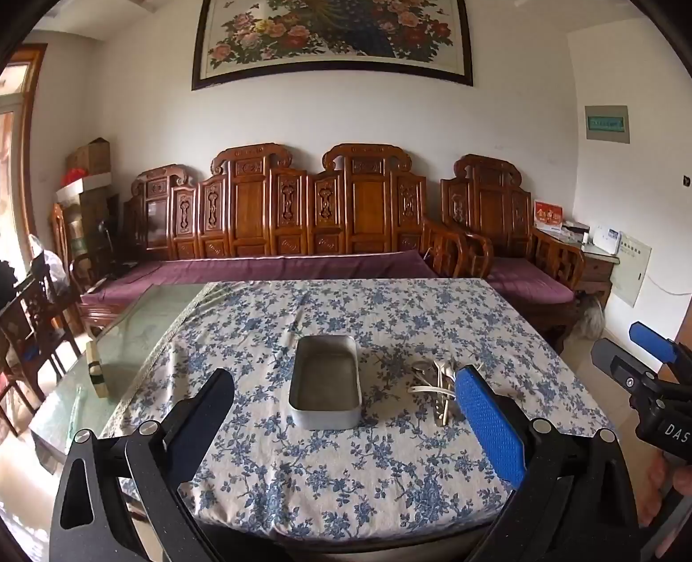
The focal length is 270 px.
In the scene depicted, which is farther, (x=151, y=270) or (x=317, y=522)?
(x=151, y=270)

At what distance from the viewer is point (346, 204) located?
1.537m

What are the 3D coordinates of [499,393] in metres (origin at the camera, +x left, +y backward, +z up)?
(-0.319, -0.468, -0.230)

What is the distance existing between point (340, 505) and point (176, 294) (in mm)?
891

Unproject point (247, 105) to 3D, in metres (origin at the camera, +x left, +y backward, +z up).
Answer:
(0.599, -1.354, 1.092)

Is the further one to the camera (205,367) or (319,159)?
(319,159)

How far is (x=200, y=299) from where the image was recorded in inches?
32.72

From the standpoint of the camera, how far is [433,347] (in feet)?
2.043

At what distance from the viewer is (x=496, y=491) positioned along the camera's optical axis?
0.903ft

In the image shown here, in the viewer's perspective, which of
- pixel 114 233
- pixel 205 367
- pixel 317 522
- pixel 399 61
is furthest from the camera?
pixel 114 233

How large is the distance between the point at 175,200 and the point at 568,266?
2.467 m

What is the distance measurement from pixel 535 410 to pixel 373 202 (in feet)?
4.448

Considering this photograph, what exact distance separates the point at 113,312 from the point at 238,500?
4.425 feet

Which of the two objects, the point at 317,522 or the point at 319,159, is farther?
the point at 319,159

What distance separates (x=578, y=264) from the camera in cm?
111.1

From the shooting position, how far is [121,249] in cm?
144.8

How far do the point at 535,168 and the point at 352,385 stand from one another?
1946 millimetres

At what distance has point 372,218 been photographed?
5.104 ft

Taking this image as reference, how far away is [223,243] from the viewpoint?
5.104 ft

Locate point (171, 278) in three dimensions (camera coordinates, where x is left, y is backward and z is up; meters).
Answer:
(0.950, -1.276, 0.024)

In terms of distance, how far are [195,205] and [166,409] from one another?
1462mm

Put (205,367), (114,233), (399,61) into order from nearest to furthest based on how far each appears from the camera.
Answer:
(205,367), (399,61), (114,233)

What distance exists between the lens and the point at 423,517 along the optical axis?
0.259 m
